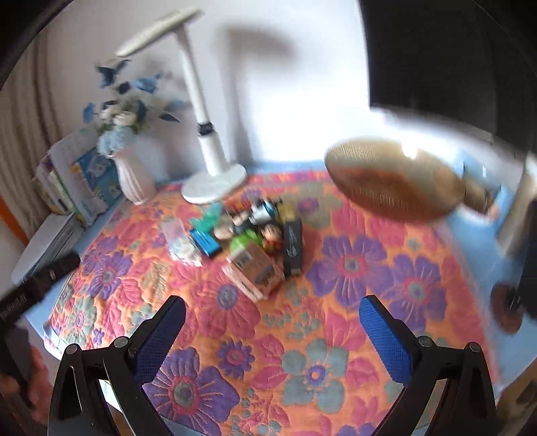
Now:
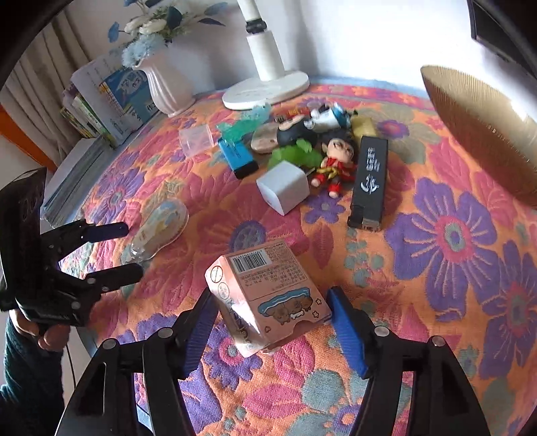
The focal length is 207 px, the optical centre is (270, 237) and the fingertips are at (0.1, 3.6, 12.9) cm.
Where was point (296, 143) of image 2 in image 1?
[246, 232]
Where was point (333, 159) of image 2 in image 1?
[269, 241]
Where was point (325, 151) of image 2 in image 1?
[264, 235]
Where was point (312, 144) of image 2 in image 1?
[256, 232]
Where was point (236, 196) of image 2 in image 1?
[213, 269]
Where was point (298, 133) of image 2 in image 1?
[246, 226]
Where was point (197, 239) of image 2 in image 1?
[194, 300]
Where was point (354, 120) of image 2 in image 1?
[280, 210]
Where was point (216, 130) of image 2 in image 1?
[186, 223]
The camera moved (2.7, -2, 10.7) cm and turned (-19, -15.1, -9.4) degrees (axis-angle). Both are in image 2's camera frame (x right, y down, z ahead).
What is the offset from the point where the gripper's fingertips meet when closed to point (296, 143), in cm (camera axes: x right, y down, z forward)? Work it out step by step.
Match in image 1: (246, 232)
Lens distortion: too large to triangulate
Estimated depth: about 15.9 cm
Right of the camera: about 2.2 cm
Down from the camera: about -7.9 cm
From the fingertips = (right, down, depth) - fingertips = (2.2, -7.9, 15.9) - (0.1, 3.6, 12.9) = (2.1, -11.5, 3.0) cm
Would closing now pinch that exact spot? no
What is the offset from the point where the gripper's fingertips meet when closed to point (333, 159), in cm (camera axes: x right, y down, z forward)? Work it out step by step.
Match in image 1: (269, 241)
Lens distortion: too large to triangulate
Estimated depth: about 15.0 cm
Right of the camera: about 4.9 cm
Down from the camera: about -6.1 cm
From the fingertips = (right, down, depth) - fingertips = (4.9, -6.1, 15.0) - (0.1, 3.6, 12.9) = (4.8, -9.7, 2.1) cm
Would closing now pinch that exact spot? no
